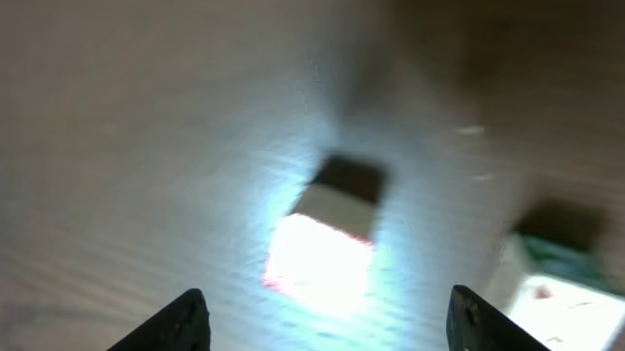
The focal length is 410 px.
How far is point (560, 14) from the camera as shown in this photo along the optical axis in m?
0.122

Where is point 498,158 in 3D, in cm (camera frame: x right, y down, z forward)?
(6.5, -0.6, 13.9)

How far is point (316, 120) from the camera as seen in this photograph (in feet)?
0.492

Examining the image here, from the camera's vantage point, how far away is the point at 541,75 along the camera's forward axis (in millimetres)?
129

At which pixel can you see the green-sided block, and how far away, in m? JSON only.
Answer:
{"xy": [561, 291], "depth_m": 0.118}

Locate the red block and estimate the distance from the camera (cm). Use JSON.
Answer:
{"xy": [330, 237], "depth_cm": 13.0}

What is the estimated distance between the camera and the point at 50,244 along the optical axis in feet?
0.656

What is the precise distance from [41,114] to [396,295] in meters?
0.170

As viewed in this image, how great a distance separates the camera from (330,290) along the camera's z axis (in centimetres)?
13.6

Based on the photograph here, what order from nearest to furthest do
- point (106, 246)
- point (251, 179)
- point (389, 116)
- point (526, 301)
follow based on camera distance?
point (526, 301), point (389, 116), point (251, 179), point (106, 246)

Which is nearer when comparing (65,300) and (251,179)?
(251,179)

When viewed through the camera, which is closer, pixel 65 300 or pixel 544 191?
pixel 544 191

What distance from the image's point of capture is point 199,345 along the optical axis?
0.089m

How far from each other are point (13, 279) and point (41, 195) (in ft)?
0.189

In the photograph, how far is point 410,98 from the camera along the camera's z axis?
0.140 m

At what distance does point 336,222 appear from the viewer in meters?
0.133

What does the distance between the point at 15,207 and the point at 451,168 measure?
7.94 inches

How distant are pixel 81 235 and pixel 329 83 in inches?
5.50

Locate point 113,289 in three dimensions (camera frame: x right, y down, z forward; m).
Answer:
(-0.097, 0.056, 0.199)
